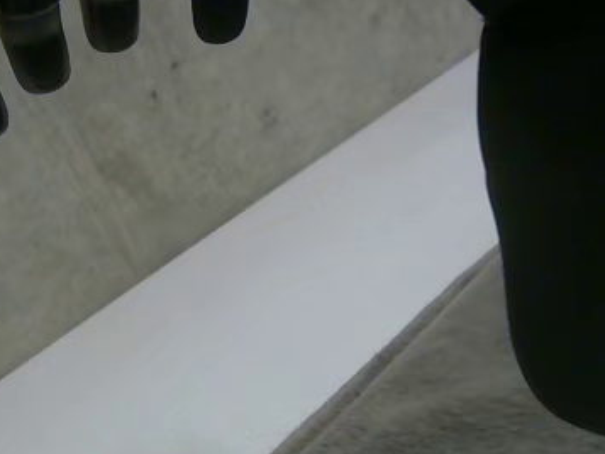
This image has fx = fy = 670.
Point x=368, y=238 — depth?
A) 507.9 cm
B) 244.9 cm
C) 56.9 cm
D) 118.1 cm
C
Can you tell how far point x=177, y=226 is from the camera?
A) 69.1 cm
B) 103.3 cm
A
So how much further back is point x=219, y=265 than point x=172, y=337, then?
A) 9.2 cm
B) 18.5 cm
A
Of point x=321, y=214 and point x=394, y=43, which has the smaller depth?
A) point x=321, y=214
B) point x=394, y=43
A
